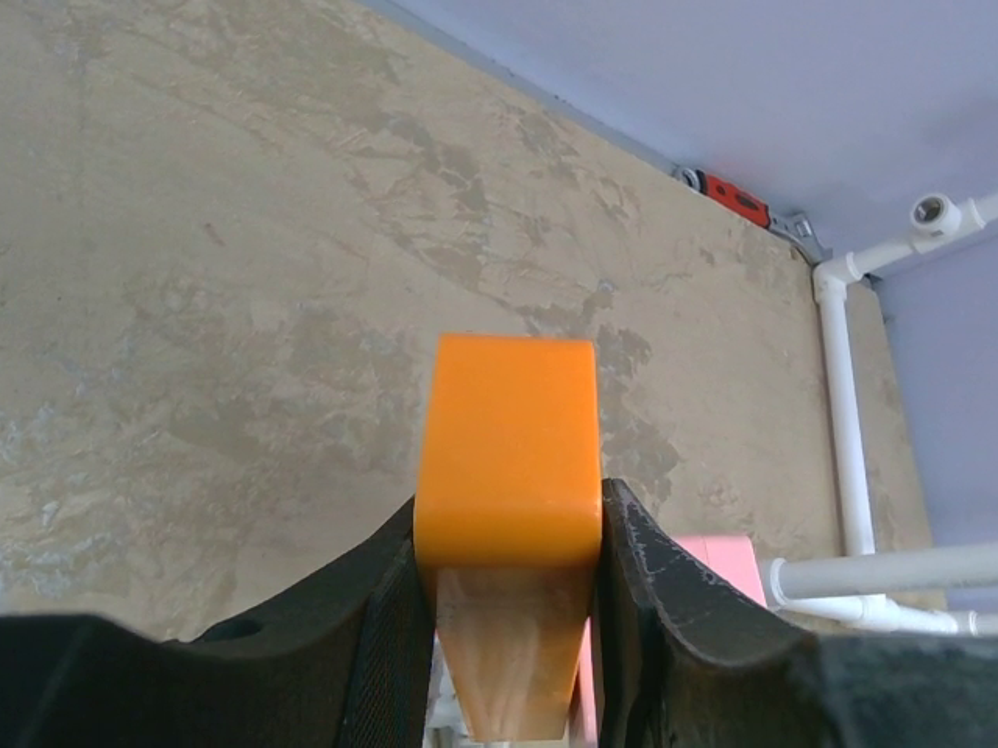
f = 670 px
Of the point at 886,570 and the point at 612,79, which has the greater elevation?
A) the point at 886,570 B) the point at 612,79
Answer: A
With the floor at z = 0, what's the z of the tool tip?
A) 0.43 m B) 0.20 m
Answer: B
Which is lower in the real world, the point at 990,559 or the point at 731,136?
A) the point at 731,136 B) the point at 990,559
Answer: A
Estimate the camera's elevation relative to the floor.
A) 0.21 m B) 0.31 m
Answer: B
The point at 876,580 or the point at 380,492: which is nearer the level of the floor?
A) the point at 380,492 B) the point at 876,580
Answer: A
